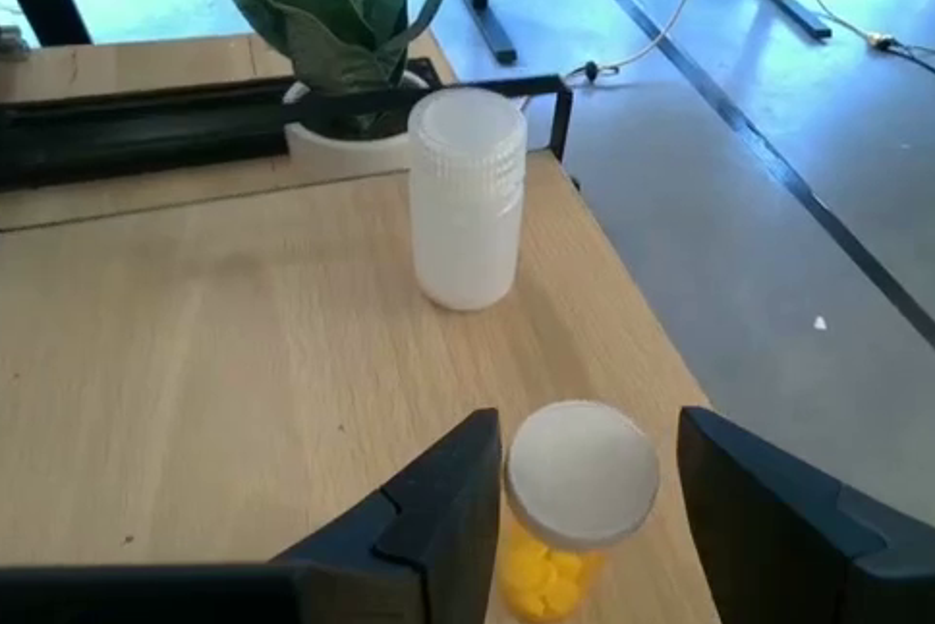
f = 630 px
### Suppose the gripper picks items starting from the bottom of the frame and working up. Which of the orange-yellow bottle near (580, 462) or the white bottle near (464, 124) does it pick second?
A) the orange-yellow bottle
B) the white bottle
B)

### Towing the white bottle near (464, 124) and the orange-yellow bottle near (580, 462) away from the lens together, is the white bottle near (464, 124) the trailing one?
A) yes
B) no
B)

